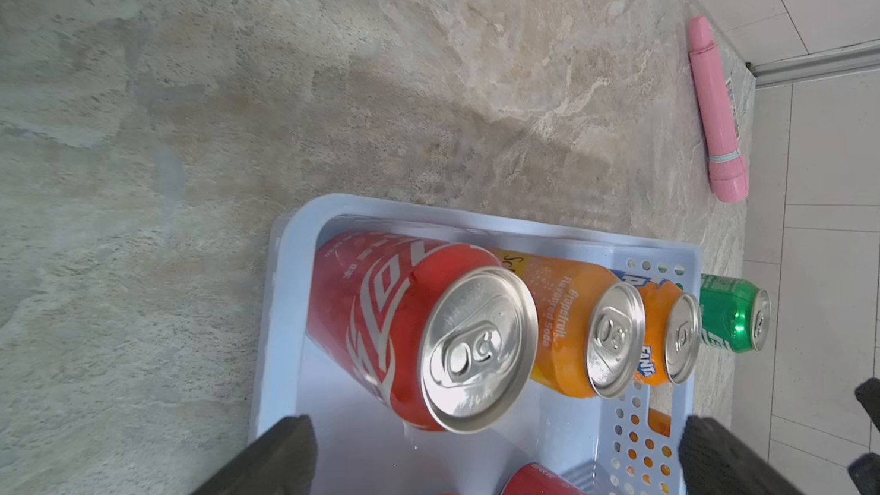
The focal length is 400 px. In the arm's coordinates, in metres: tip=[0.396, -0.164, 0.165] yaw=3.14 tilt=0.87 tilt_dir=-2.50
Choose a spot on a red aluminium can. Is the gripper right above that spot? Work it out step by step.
Red aluminium can: at (427, 324)
Spot straight below the gripper: (413, 380)
Gap right in the image ≈ 0.003 m
Gap up in the image ≈ 0.017 m
Image right, in the arm's axes = (cos(yaw), sin(yaw)) = (cos(3.14), sin(3.14)) = (-1.000, 0.002)
Image up, in the arm's axes = (-sin(yaw), cos(yaw)) = (-0.002, -1.000)
Move = gap right × image right + gap up × image up = 0.003 × (-1.000, 0.002) + 0.017 × (-0.002, -1.000) = (-0.003, -0.017) m
Goal = tip + move = (0.396, -0.164) + (-0.003, -0.017) = (0.393, -0.181) m
Distance to move = √((-0.003)² + (-0.017)²) = 0.017 m
Lined up (within 0.02 m)? 0.017 < 0.02, so yes
